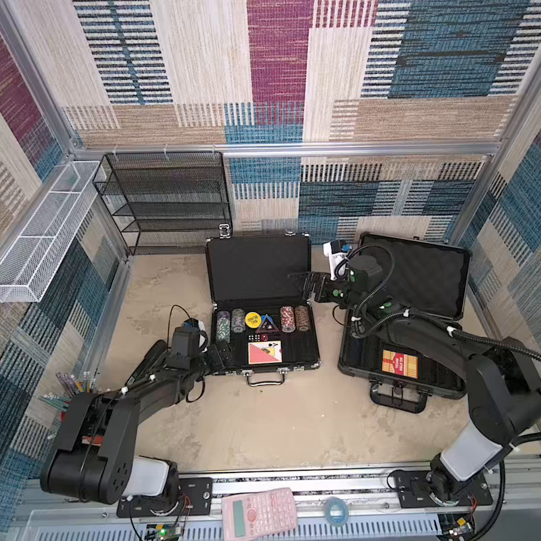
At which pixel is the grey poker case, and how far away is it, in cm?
(401, 369), 90.4 cm
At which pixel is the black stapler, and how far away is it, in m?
(153, 357), 0.902 m
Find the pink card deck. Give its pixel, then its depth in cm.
(259, 352), 94.5 cm
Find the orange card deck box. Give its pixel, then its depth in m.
(400, 364), 0.915 m
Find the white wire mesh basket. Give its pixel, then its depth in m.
(23, 274), 0.713 m
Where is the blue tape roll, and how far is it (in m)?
(336, 510), 0.739 m
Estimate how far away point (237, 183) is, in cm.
107.0
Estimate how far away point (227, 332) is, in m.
0.97
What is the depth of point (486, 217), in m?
1.06
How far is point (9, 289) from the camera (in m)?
0.69
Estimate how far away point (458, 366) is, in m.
0.52
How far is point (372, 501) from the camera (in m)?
0.75
